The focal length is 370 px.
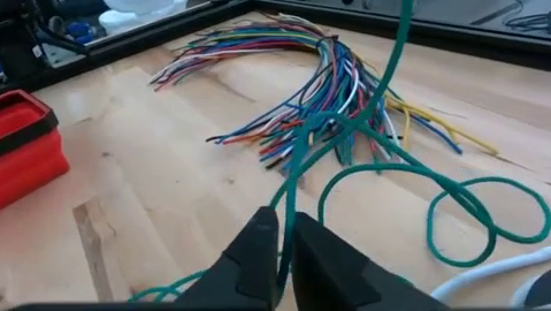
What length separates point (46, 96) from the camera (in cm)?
46.5

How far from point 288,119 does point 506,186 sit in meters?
0.15

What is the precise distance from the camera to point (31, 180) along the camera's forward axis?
281 millimetres

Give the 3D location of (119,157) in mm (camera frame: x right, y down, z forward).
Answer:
(-133, 1, 307)

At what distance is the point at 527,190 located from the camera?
206 millimetres

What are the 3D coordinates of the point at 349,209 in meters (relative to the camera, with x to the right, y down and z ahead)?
(0.042, 0.031, 0.216)

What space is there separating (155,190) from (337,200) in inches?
5.02

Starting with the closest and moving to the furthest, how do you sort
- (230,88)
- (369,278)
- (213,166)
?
1. (369,278)
2. (213,166)
3. (230,88)

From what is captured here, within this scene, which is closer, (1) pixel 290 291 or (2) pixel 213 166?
(1) pixel 290 291

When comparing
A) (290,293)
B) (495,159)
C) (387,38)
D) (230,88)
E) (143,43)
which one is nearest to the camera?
(290,293)

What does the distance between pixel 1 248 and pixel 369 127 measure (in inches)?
10.37

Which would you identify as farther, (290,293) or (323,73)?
(323,73)

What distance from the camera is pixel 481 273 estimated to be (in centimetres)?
16.7

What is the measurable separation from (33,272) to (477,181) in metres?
0.27

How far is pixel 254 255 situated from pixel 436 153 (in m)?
0.20

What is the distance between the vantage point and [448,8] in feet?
9.02

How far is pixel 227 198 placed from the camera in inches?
9.47

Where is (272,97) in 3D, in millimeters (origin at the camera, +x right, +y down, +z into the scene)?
(-4, -54, 350)

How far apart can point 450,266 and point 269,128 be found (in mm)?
166

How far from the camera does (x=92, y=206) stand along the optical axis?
257 mm

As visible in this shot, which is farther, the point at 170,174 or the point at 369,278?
the point at 170,174

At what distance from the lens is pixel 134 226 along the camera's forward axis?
0.763 feet

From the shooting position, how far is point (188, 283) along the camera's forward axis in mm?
189
